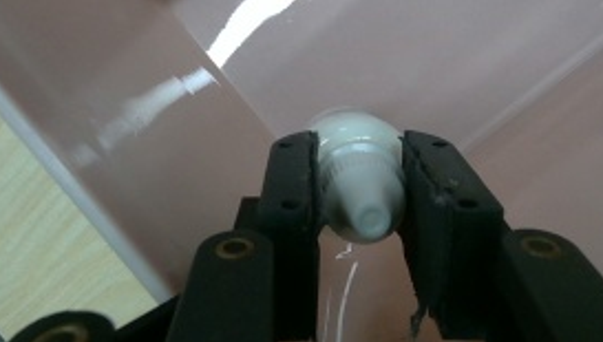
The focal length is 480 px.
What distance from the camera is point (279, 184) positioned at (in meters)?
0.082

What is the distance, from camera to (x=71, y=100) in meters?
0.085

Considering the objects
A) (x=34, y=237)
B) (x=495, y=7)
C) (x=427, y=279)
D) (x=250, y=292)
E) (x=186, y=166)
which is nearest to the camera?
(x=250, y=292)

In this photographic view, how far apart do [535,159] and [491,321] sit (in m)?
0.136

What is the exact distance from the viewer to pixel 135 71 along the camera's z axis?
123 mm

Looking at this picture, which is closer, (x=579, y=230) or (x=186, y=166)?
(x=186, y=166)

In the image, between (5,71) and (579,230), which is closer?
(5,71)

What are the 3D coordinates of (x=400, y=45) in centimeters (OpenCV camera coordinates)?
(4.0, -5.1, 18.8)

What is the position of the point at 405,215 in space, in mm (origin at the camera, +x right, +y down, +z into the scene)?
(20, 8, 94)

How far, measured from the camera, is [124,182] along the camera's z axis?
8.3cm

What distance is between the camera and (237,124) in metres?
0.177

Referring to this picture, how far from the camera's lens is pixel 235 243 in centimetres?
7.2

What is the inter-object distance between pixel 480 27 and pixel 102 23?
0.138 m

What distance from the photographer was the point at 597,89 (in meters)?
0.183

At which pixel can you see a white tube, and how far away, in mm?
[356,171], 89 mm

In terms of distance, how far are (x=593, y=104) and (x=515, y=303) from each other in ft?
0.514

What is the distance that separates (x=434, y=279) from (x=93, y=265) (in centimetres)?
18.2

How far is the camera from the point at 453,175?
0.082m
